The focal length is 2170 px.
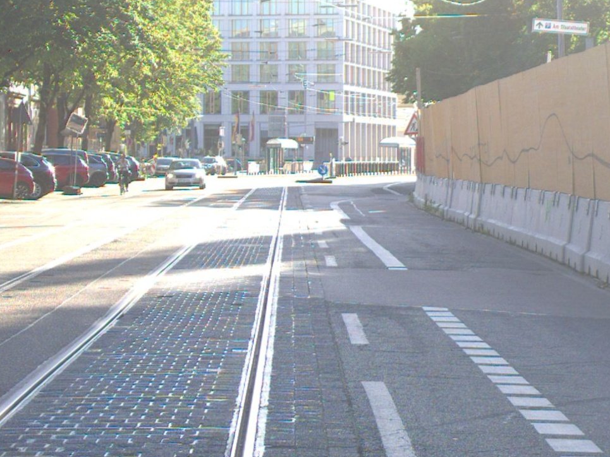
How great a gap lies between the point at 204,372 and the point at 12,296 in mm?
7976

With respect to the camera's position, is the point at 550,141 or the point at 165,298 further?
the point at 550,141

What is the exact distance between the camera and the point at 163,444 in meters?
11.3

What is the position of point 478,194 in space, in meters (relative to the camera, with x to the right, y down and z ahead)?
(4.17, -0.81, 51.88)

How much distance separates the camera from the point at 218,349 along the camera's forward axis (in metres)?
16.7

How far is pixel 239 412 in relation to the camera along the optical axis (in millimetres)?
12557

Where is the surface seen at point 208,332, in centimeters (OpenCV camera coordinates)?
(-82, 88, 1850)

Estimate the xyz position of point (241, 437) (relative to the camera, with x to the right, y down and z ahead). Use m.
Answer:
(-0.34, 1.11, 11.66)

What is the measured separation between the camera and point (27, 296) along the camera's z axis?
22581mm

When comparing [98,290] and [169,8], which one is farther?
[169,8]

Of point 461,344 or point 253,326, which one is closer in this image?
point 461,344

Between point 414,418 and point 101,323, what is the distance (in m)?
7.16

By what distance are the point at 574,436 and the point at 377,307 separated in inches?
397

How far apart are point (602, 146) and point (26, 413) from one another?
18556 mm

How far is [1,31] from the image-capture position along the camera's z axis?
66012 mm

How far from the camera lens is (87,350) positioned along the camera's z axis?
16.6m

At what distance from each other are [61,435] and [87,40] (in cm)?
6213

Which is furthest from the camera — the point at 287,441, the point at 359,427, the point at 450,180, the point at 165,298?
the point at 450,180

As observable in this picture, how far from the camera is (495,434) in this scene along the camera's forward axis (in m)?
11.9

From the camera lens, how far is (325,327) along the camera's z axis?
19.5 meters

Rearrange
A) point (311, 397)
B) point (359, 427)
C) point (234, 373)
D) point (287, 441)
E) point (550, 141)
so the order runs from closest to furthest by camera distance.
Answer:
point (287, 441), point (359, 427), point (311, 397), point (234, 373), point (550, 141)

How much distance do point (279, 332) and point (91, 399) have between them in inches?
189

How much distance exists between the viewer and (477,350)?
17.3m
